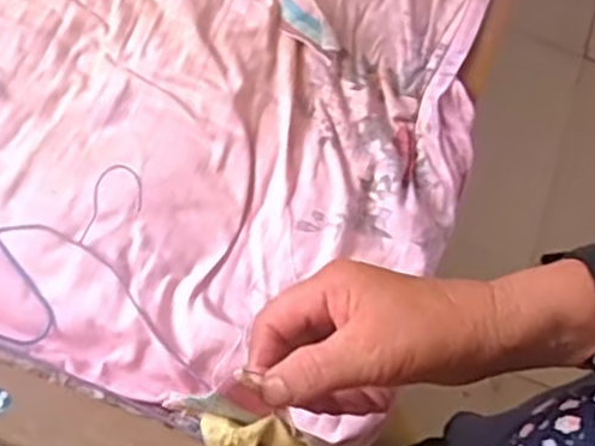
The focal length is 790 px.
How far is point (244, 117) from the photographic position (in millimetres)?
831

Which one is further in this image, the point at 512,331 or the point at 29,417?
the point at 29,417

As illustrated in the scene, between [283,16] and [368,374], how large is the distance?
60.1cm

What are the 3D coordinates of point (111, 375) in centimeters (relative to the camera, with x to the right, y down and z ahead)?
(-17.9, 14.6, 75.3)

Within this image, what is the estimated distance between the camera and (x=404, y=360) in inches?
14.20

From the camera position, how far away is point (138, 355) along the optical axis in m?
0.76

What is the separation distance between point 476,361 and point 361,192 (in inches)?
18.79

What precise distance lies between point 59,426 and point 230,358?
0.23m

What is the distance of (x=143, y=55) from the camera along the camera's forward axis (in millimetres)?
838

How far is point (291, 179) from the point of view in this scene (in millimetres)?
828

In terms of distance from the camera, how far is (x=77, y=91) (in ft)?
2.70

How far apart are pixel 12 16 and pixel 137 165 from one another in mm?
215

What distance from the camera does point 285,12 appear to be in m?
0.88

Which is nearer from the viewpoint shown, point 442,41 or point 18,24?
point 18,24

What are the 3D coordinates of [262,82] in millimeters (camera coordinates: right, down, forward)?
(-38, -152, 856)

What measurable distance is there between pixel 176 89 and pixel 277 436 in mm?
524

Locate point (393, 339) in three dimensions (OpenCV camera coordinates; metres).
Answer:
(0.043, 0.053, 0.361)

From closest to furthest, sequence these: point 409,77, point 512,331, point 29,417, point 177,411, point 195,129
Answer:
point 512,331
point 29,417
point 177,411
point 195,129
point 409,77

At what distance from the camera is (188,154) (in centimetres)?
81.3

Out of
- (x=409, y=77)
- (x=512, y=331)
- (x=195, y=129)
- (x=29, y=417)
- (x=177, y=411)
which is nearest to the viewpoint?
(x=512, y=331)

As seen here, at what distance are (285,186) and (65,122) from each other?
0.781ft

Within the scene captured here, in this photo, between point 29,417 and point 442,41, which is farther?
point 442,41

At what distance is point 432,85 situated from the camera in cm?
89.8
